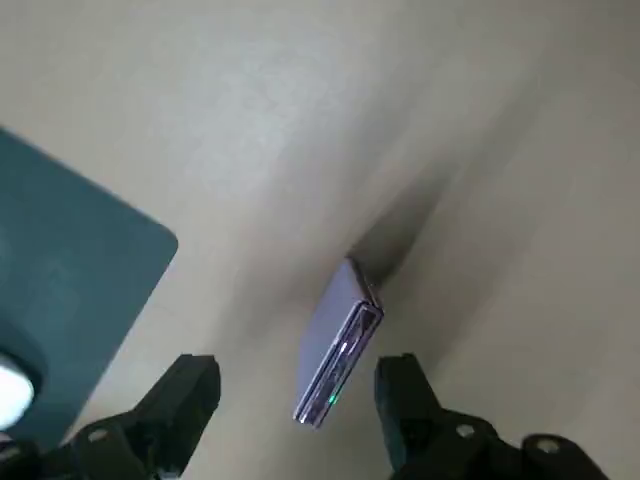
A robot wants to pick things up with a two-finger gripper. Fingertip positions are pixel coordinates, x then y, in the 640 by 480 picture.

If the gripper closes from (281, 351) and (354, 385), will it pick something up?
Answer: Yes

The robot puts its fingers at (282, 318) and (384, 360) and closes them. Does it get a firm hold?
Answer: Yes

